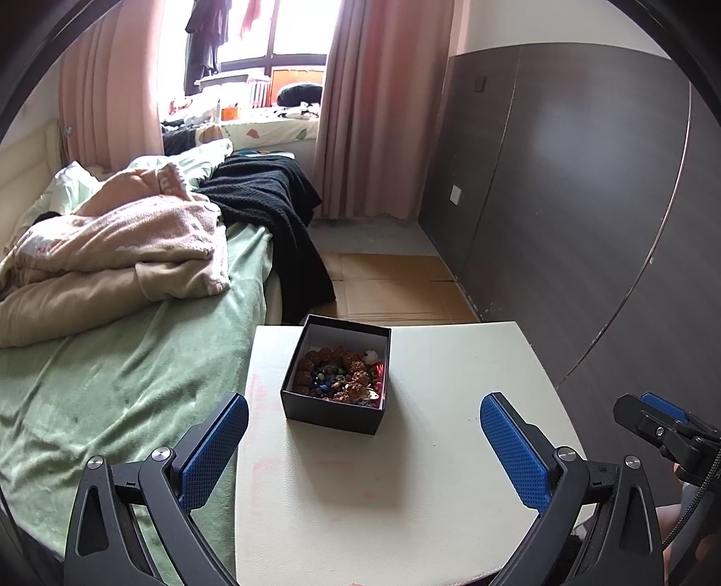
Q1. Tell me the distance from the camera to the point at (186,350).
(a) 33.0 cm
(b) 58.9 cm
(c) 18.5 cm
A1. a

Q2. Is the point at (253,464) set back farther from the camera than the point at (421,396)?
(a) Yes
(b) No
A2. b

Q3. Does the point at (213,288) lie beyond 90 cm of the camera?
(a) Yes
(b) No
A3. b

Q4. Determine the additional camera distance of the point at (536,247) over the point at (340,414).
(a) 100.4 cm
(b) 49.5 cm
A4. b

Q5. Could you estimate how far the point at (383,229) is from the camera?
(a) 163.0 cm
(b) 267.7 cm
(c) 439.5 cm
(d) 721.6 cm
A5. a

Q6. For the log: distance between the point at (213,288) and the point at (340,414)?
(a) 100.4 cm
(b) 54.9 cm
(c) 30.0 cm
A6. c

